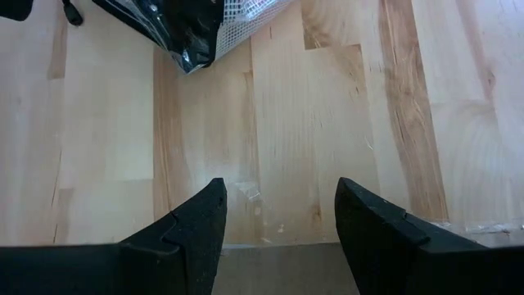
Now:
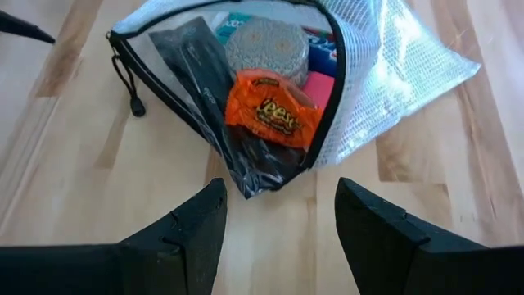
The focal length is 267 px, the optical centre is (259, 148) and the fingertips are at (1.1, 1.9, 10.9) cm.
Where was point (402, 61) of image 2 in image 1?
out of view
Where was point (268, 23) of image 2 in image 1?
out of view
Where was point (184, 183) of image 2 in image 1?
[135, 82]
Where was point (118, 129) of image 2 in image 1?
[60, 41]
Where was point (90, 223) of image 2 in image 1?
[54, 140]
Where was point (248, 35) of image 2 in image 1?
out of view
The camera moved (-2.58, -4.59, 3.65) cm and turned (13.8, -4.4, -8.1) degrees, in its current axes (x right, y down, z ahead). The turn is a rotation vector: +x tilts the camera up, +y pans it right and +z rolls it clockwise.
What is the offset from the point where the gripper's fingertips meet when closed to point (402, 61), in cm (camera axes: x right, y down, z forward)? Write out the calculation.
In image 1: out of view, so can't triangulate
Estimated depth ≈ 23.1 cm
Right of the camera = (x - centre x) * depth / focal length = (402 - 259) * 23.1 / 267 = 12.4 cm
Down from the camera = (y - centre y) * depth / focal length = (61 - 148) * 23.1 / 267 = -7.5 cm
Offset = (right, down, depth) - fingertips = (12.4, -7.5, 23.1) - (1.1, 1.9, 10.9) = (11.3, -9.4, 12.2) cm
Is that point where the fingertips would close? no
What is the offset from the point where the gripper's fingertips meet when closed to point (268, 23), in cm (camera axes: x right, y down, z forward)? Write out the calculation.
In image 1: out of view, so can't triangulate
Estimated depth ≈ 19.4 cm
Right of the camera = (x - centre x) * depth / focal length = (268 - 259) * 19.4 / 267 = 0.7 cm
Down from the camera = (y - centre y) * depth / focal length = (23 - 148) * 19.4 / 267 = -9.1 cm
Offset = (right, down, depth) - fingertips = (0.7, -9.1, 19.4) - (1.1, 1.9, 10.9) = (-0.4, -11.0, 8.5) cm
Is that point where the fingertips would close? no
